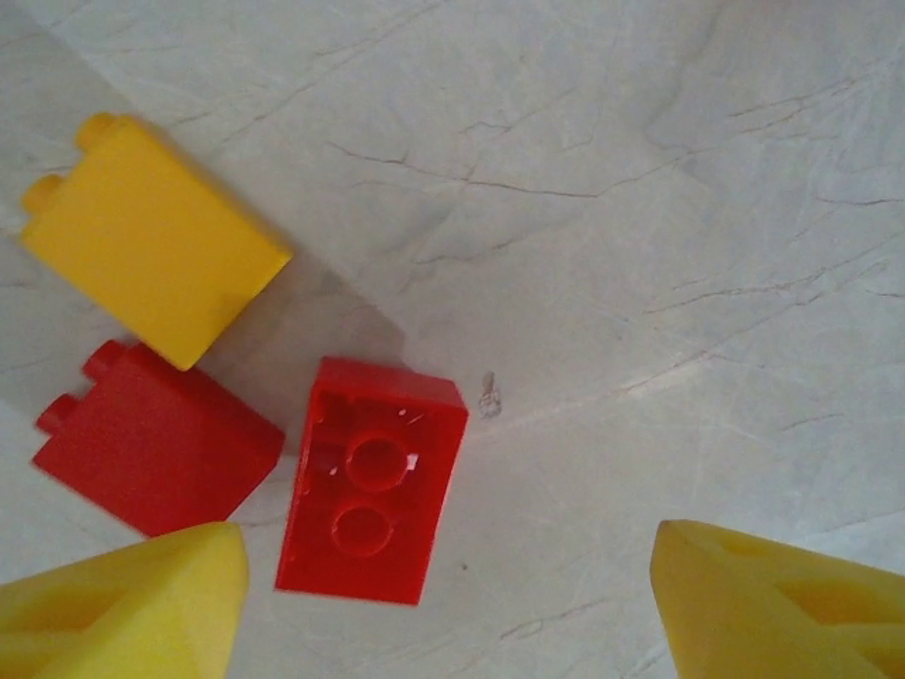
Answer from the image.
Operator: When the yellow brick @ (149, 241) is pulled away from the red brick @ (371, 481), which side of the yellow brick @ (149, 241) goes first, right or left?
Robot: left
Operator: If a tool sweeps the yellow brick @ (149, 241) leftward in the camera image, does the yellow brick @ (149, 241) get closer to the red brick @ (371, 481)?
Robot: no
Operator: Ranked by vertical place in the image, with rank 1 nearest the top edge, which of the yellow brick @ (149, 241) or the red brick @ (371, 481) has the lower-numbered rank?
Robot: the yellow brick
